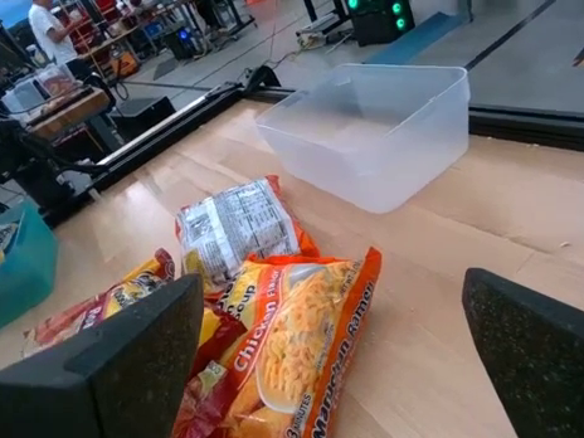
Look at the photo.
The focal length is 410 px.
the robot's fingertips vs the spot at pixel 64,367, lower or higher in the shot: higher
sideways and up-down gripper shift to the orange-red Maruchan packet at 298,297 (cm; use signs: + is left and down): [1, 7]
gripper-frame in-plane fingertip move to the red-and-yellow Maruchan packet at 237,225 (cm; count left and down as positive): [6, 6]
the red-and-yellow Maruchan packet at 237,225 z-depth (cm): 34
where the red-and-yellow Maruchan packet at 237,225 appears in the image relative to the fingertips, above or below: above
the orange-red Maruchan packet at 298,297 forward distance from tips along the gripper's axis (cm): 11
